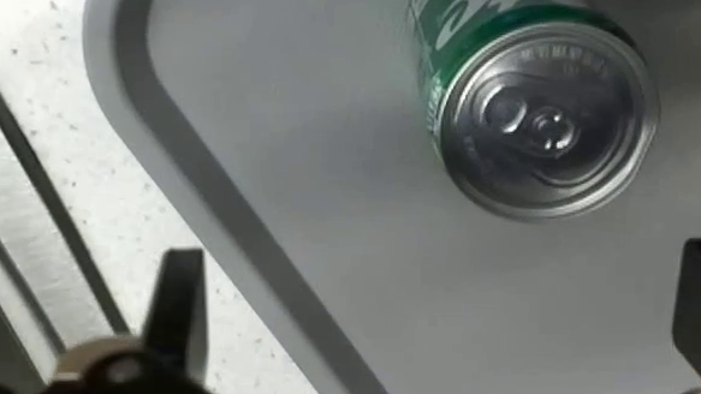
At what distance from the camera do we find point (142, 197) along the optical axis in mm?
346

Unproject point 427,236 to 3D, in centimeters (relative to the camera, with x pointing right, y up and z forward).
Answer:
(3.0, -1.6, 35.5)

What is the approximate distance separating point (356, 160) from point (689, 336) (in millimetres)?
190

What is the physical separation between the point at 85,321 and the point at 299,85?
0.140m

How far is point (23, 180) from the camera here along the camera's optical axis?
338 mm

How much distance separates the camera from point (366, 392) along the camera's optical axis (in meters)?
0.378

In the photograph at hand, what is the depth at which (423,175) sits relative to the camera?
34.3 centimetres

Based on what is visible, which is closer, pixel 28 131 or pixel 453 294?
pixel 28 131

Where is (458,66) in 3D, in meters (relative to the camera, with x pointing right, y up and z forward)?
(0.026, 0.032, 0.218)

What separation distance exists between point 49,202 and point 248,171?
0.270 feet

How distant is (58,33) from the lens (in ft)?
1.031

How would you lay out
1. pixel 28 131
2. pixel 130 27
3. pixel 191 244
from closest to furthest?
pixel 130 27 < pixel 28 131 < pixel 191 244

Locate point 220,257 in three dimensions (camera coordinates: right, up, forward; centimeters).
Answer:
(-5.1, -2.4, 34.0)

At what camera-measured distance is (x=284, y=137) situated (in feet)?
1.094

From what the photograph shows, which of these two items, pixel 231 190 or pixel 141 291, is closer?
pixel 231 190

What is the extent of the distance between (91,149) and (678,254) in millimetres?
236

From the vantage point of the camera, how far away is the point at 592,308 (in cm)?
37.2

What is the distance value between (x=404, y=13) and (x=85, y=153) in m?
0.134

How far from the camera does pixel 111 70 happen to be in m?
0.304

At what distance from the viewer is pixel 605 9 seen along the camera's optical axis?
318 mm

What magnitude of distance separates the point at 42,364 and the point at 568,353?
0.749ft

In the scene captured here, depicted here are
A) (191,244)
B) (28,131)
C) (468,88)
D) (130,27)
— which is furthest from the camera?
(191,244)

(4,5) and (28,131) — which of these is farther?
(28,131)
